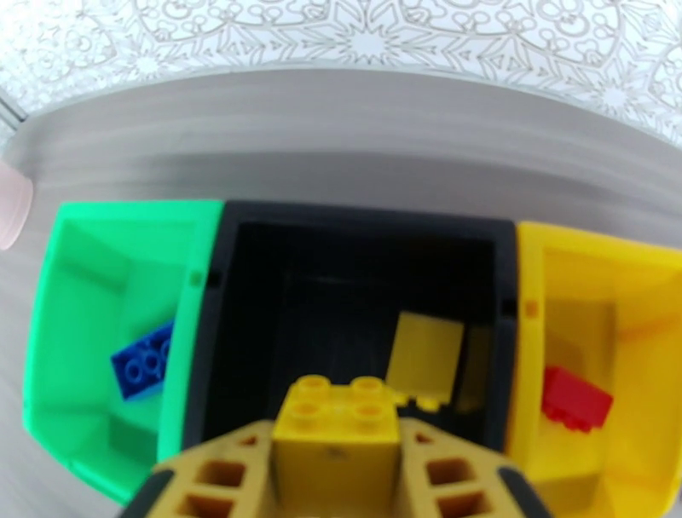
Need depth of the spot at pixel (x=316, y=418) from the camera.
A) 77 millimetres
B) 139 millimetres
A
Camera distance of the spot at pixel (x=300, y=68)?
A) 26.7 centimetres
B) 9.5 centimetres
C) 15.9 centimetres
A
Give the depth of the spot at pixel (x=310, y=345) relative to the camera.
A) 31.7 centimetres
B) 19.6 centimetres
B
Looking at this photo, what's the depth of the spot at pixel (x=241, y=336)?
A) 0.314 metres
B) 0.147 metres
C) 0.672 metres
B
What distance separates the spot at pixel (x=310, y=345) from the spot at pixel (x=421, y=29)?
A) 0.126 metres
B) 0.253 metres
B
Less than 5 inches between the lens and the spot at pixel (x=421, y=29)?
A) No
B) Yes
A
